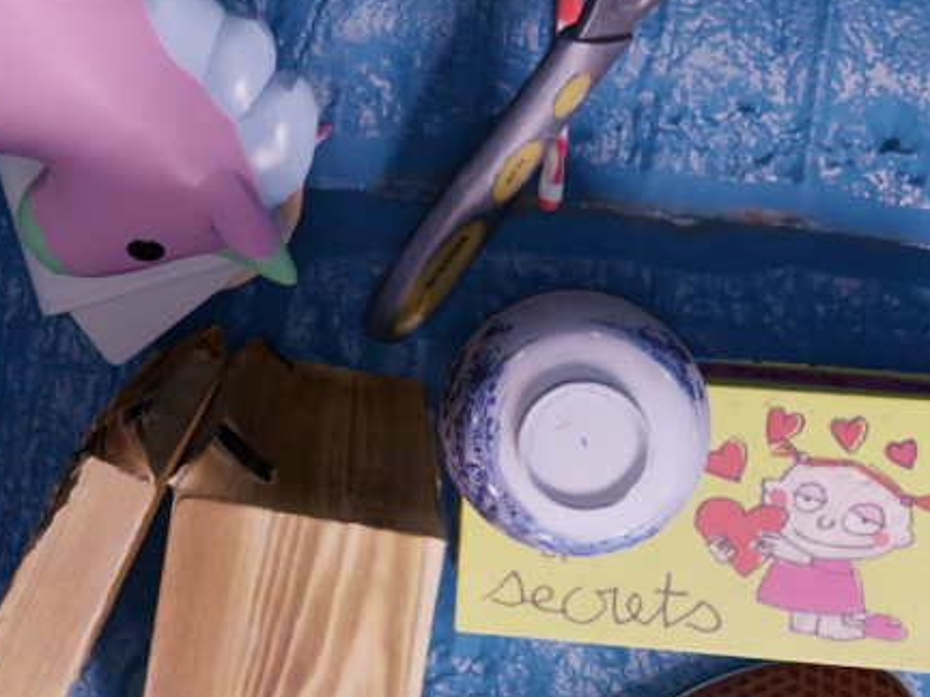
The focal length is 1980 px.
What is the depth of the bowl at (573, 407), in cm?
80.6
